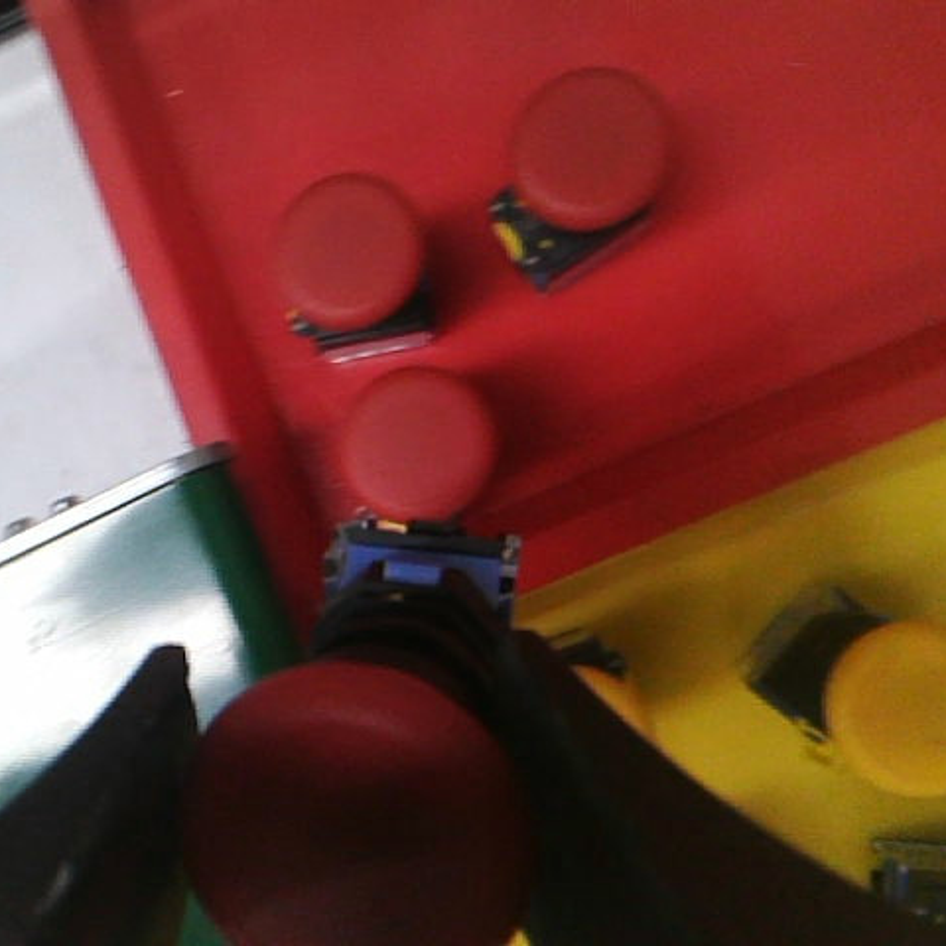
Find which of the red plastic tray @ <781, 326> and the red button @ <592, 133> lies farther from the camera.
red plastic tray
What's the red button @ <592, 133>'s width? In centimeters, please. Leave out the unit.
3.6
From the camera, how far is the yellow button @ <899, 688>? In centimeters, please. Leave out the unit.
21.8
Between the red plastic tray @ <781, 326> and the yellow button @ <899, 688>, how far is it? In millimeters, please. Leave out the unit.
120
